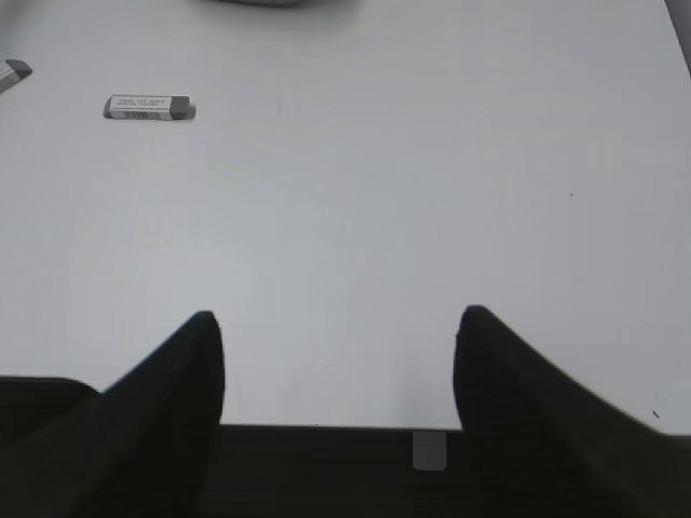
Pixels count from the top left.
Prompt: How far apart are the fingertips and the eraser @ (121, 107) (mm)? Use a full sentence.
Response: The distance from the fingertips to the eraser @ (121, 107) is 337 millimetres.

